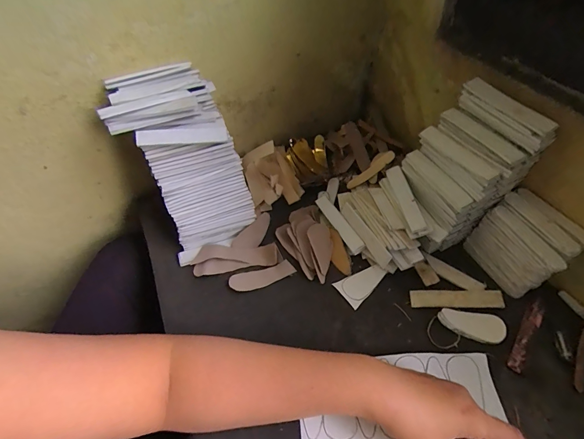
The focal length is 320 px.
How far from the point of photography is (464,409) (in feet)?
0.88

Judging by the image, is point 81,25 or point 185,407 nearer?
point 185,407

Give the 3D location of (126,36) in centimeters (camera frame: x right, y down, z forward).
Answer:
(-20.1, -22.3, 39.4)

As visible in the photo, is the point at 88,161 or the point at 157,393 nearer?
the point at 157,393

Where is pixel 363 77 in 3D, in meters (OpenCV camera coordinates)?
(0.126, -0.249, 0.567)

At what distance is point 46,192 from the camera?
486 millimetres

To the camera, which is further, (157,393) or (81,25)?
(81,25)

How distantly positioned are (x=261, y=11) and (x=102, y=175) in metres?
0.33

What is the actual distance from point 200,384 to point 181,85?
0.35 meters

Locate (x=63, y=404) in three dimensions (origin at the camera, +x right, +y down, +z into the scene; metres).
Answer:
(-0.160, 0.129, 0.226)

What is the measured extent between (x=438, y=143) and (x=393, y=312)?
0.22 meters

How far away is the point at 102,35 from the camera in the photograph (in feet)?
1.28

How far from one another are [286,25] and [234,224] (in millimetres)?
292

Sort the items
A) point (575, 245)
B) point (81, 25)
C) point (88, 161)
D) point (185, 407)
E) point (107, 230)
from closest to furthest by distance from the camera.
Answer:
point (185, 407), point (575, 245), point (81, 25), point (88, 161), point (107, 230)

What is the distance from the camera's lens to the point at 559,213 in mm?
364

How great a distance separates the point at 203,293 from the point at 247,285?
2.22 inches

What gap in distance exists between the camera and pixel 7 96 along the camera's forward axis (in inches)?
14.88

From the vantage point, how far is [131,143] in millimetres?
466

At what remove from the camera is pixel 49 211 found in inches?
20.20

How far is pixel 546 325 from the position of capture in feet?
1.24

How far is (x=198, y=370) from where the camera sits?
294mm

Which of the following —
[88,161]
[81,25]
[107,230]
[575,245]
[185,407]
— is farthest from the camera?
[107,230]

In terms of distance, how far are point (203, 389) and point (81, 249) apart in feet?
1.42
